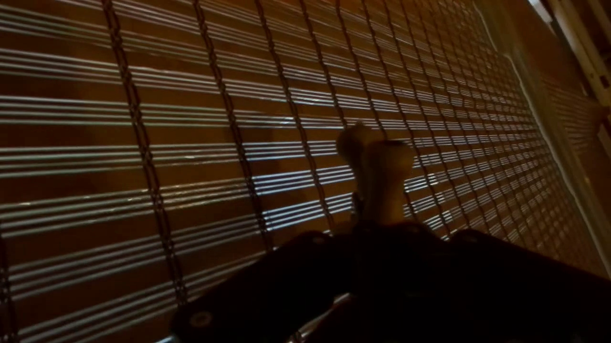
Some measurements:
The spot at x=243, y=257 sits twenty-three centimetres from the camera.
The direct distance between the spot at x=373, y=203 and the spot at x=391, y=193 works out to one centimetre.
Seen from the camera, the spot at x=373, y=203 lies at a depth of sixteen centimetres.
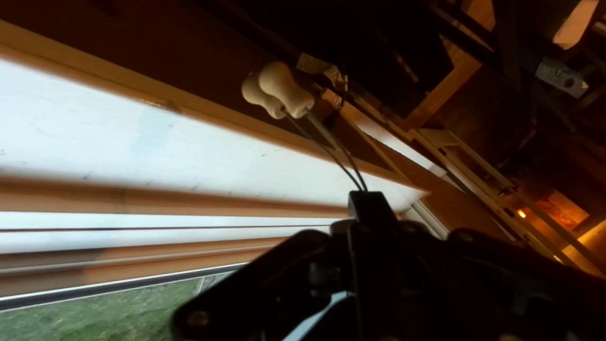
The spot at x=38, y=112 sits twenty-one centimetres from the camera.
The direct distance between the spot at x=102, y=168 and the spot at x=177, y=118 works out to seven centimetres.
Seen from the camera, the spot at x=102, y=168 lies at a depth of twenty-six centimetres.
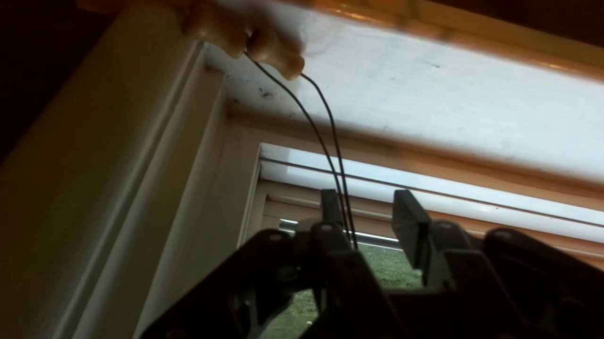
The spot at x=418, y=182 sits twenty-six centimetres from the camera.
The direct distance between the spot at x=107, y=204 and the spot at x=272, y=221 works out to sixteen centimetres.
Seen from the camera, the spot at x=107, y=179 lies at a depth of thirteen centimetres.
